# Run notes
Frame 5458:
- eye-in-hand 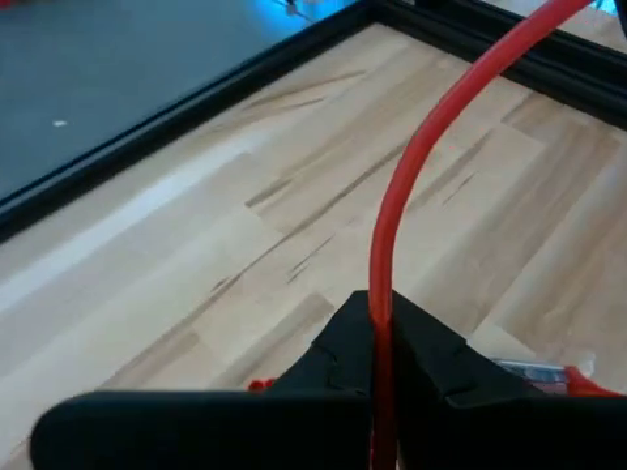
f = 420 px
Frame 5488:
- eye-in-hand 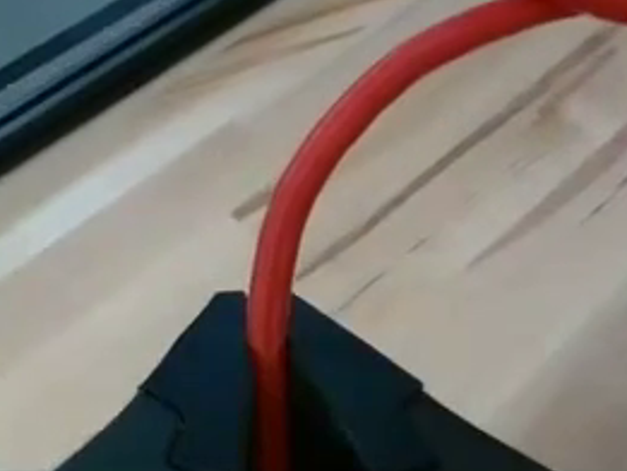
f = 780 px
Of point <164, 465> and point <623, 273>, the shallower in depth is point <164, 465>.
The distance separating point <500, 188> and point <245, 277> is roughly 11.3cm.
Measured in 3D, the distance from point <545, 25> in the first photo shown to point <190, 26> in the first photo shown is 236.3cm.
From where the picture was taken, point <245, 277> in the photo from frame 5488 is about 31.8cm away.
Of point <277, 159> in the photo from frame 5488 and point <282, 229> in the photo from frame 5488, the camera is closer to point <282, 229> in the photo from frame 5488.
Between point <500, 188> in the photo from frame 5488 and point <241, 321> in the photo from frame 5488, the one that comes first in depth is point <241, 321> in the photo from frame 5488.
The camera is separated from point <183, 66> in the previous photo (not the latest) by 189.7cm.
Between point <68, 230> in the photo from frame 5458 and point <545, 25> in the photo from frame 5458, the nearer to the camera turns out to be point <545, 25> in the photo from frame 5458.
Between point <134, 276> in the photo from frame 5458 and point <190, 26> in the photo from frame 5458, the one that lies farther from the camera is point <190, 26> in the photo from frame 5458.
